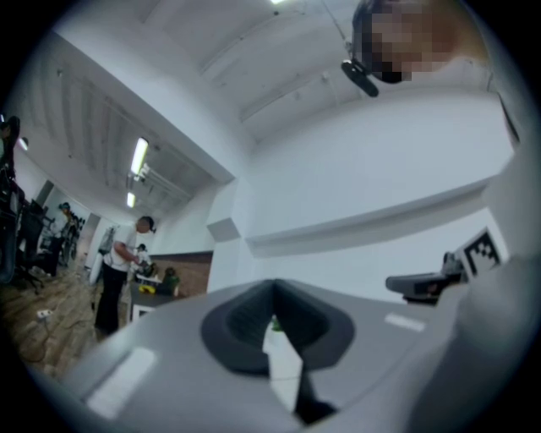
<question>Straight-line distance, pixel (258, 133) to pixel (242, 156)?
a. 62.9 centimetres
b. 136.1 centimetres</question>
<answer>a</answer>
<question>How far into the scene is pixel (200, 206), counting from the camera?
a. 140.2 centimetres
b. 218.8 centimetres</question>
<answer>b</answer>
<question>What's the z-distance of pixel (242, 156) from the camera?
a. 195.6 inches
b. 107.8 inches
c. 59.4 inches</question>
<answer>c</answer>
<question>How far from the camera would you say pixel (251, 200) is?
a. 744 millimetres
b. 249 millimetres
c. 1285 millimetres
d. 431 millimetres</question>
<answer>c</answer>
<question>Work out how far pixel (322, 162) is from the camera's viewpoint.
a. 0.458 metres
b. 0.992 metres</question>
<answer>b</answer>
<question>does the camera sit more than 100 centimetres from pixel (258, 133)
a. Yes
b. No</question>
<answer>a</answer>
